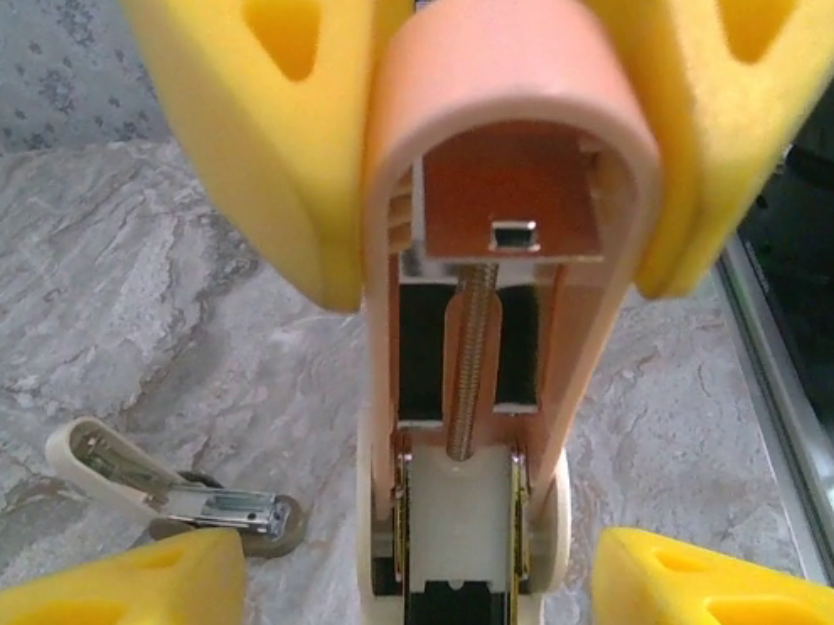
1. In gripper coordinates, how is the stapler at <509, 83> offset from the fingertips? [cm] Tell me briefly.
0.5 cm to the right, 6.7 cm up and 2.6 cm back in the hand's frame.
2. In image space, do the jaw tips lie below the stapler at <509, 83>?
Yes.
